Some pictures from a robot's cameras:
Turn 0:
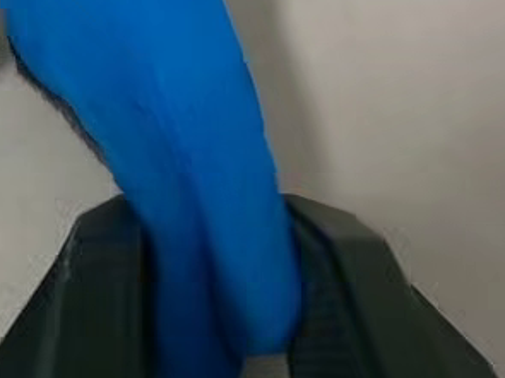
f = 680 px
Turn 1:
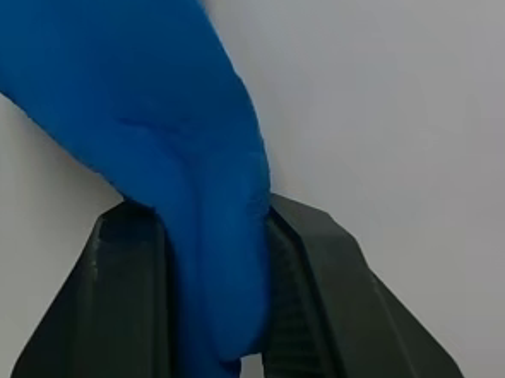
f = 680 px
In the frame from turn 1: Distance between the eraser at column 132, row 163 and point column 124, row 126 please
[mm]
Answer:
Around 6 mm
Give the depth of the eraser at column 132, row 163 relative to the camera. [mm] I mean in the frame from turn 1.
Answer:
Around 88 mm
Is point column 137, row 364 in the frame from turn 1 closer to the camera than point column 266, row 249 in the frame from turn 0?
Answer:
Yep
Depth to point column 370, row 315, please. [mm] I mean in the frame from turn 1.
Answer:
Around 72 mm
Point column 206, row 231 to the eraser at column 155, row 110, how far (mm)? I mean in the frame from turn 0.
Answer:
Around 17 mm
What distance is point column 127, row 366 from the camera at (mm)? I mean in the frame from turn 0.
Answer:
Around 63 mm
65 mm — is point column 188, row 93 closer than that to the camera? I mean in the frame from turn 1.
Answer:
Nope
